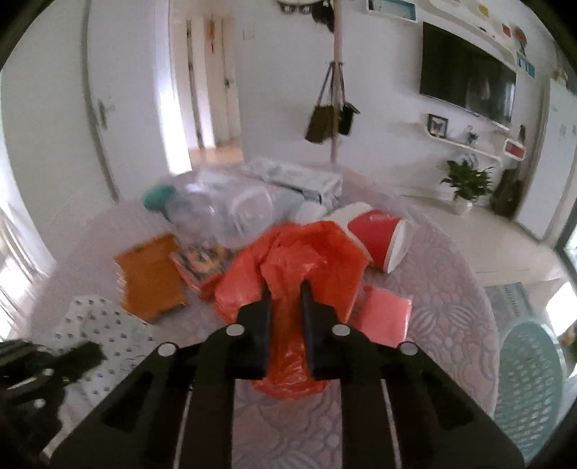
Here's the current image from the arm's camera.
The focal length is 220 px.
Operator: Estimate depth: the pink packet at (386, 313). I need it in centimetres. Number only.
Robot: 13.5
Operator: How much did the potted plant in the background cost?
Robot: Can't tell from the photo
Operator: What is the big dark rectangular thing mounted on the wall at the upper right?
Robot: A flat-screen TV
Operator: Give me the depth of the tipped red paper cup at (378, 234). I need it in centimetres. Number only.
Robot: 16.7
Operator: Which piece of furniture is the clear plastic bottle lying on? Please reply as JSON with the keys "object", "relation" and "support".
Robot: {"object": "clear plastic bottle", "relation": "on", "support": "table"}
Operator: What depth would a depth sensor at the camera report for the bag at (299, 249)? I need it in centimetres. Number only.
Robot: 12.6
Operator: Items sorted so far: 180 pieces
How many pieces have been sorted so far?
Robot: 180 pieces have been sorted so far.
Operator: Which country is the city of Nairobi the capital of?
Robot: Nairobi is the capital of Kenya.
